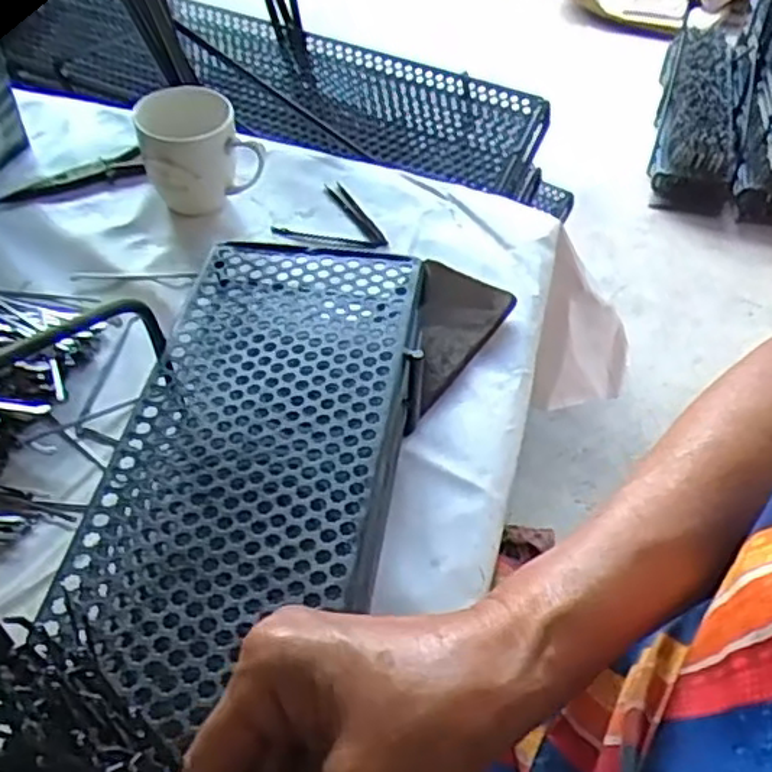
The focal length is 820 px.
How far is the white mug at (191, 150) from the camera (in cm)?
72.4
